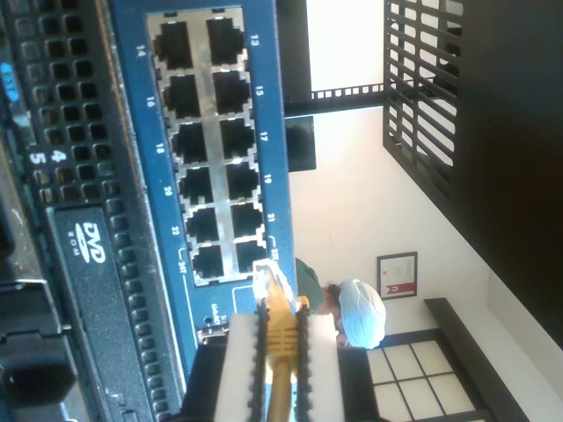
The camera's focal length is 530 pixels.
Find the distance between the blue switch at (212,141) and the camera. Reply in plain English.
The camera is 163 mm from the blue switch at (212,141).

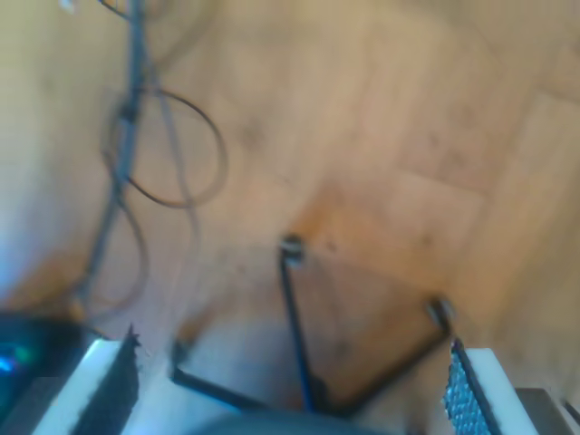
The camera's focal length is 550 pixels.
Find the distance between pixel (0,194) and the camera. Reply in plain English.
The camera is 316 mm from pixel (0,194).

